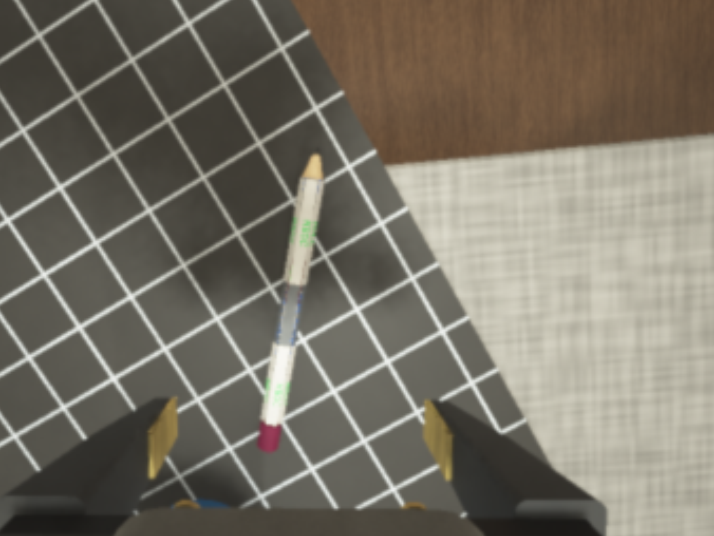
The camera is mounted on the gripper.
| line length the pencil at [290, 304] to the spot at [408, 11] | 978 millimeters |
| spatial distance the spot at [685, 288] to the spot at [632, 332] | 31 millimeters |
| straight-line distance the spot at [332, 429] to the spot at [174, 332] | 91 millimeters |
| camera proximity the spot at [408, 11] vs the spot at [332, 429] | The spot at [332, 429] |
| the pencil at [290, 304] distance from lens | 232 millimeters |
